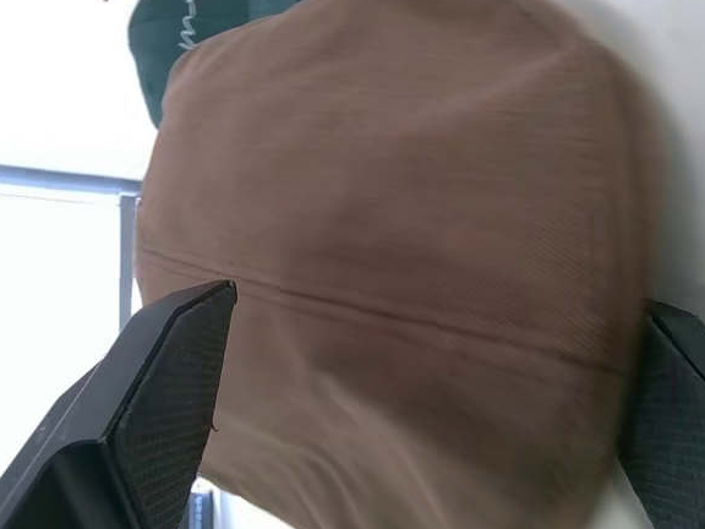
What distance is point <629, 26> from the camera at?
Approximately 8.4 cm.
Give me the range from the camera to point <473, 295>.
Roughly 8.7 cm.
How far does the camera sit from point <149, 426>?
Estimated at 6.6 cm.
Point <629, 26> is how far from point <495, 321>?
Roughly 5.8 cm.
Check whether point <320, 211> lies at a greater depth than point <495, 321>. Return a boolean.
true
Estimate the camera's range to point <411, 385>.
It's about 9.4 cm away.
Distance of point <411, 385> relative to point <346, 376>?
Around 1.6 cm, point to point.
